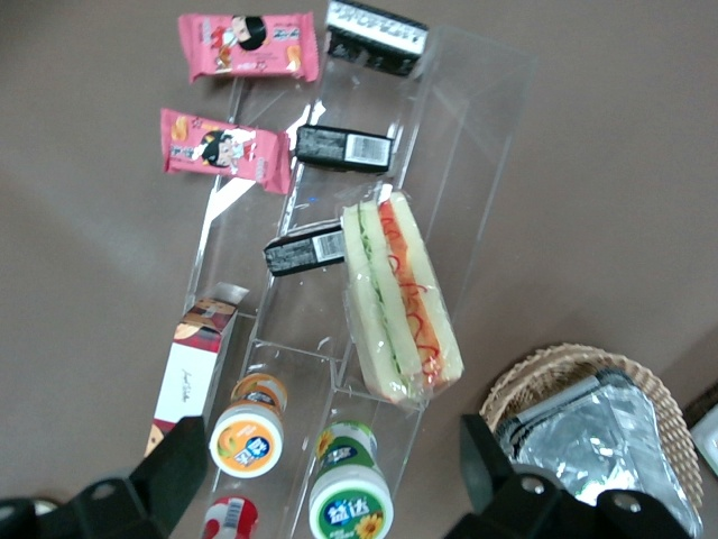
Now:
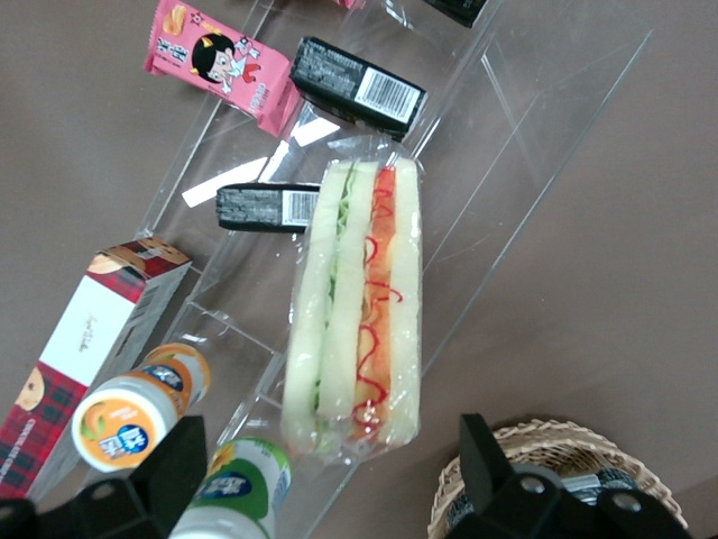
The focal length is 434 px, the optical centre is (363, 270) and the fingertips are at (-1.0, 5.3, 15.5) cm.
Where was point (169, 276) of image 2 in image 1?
[230, 325]
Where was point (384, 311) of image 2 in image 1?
[418, 301]
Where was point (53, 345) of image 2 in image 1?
[161, 404]
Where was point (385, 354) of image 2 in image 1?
[429, 327]
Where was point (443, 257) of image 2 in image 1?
[432, 247]
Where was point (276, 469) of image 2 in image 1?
[365, 437]
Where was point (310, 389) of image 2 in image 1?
[391, 362]
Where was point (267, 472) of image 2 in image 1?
[361, 439]
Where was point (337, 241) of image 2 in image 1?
[370, 265]
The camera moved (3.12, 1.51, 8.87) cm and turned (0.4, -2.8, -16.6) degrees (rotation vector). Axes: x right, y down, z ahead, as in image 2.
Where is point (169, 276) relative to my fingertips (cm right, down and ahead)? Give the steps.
Same point in image 1: (230, 325)
Lens distortion: small
Without the rotation = (230, 325) rotated by (-0.4, 2.8, 16.6) degrees = (242, 291)
Parallax in x = 242 - 169 = 73 px
Pixels from centre = 242 - 363 = -121 px
Depth = (focal length * move right - pixels from centre * move ahead) / parallax = (434 * 3.12 - (-121) * 8.87) / 73 = (1354.08 - (-1073.27)) / 73 = 2427.35 / 73 = 33.3 cm
Right of the camera = (x - centre x) * depth / focal length = (169 - 363) * 33.3 / 434 = -14.9 cm
Down from the camera = (y - centre y) * depth / focal length = (276 - 270) * 33.3 / 434 = 0.5 cm
From the fingertips = (right, down, depth) - fingertips = (-14.9, 0.5, 33.3) - (-1.0, 5.3, 15.5) = (-13.9, -4.8, 17.8) cm
Between the fingers? no
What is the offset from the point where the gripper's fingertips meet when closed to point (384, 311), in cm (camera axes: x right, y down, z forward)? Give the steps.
Same point in image 1: (418, 301)
Lens distortion: small
Without the rotation = (418, 301) rotated by (-0.4, 2.8, 16.6) degrees = (428, 322)
Parallax in x = 428 - 384 = 44 px
Pixels from centre = 428 - 363 = 65 px
Depth = (focal length * move right - pixels from centre * move ahead) / parallax = (434 * 3.12 - 65 * 8.87) / 44 = (1354.08 - 576.55) / 44 = 777.53 / 44 = 17.7 cm
Right of the camera = (x - centre x) * depth / focal length = (384 - 363) * 17.7 / 434 = 0.9 cm
Down from the camera = (y - centre y) * depth / focal length = (311 - 270) * 17.7 / 434 = 1.7 cm
From the fingertips = (right, down, depth) - fingertips = (0.9, 1.7, 17.7) - (-1.0, 5.3, 15.5) = (1.9, -3.6, 2.2) cm
Between the fingers? no
